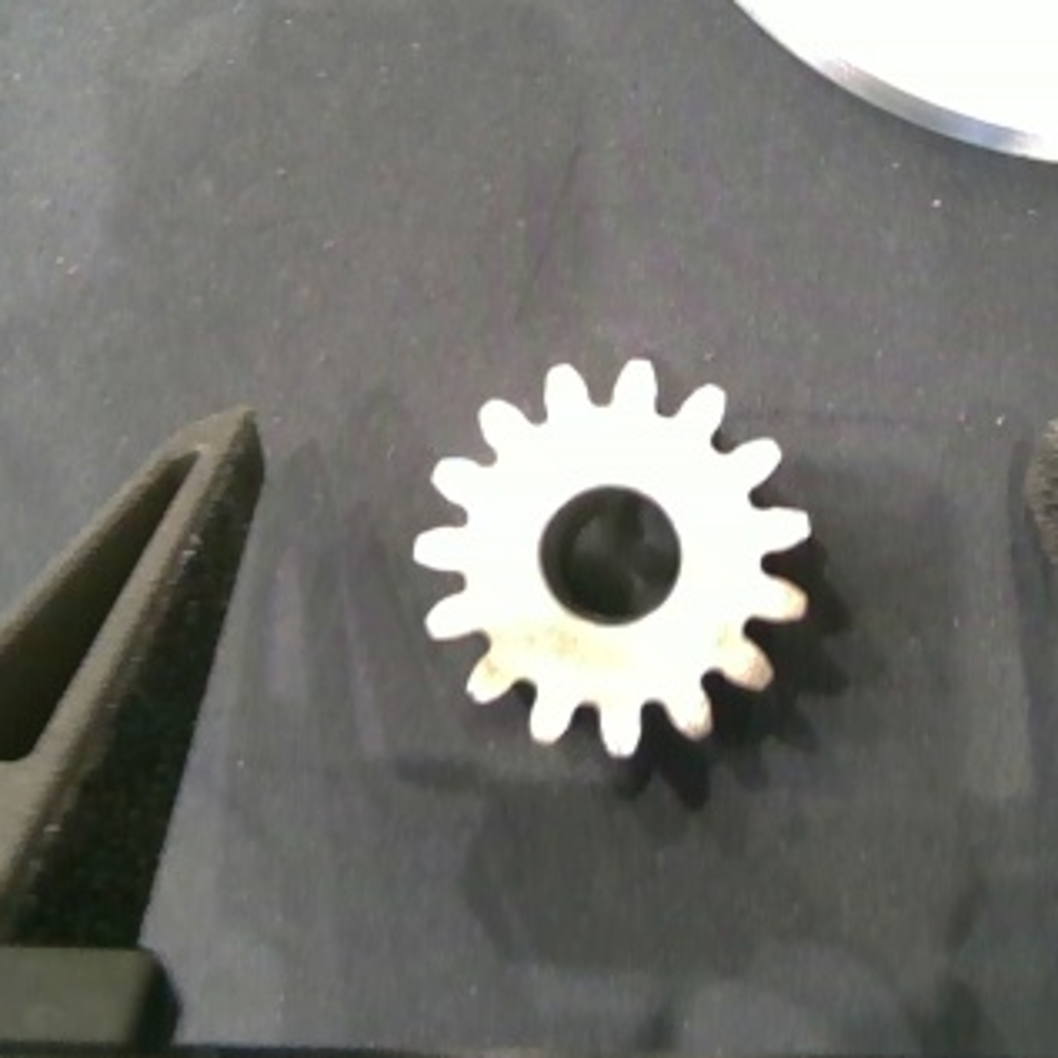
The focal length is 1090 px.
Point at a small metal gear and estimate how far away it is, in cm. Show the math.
Position in the image: (605, 458)
Edges: (603, 735), (619, 378)
Apparent size = sqrt((619 - 603)**2 + (735 - 378)**2) = 357 px
True size ~ 3.8 cm
Distance = focal length * true size / apparent size = 1090 * 3.8 / 357 = 11.6 cm
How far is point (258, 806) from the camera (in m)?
0.142
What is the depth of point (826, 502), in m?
0.140
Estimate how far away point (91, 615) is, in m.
0.095
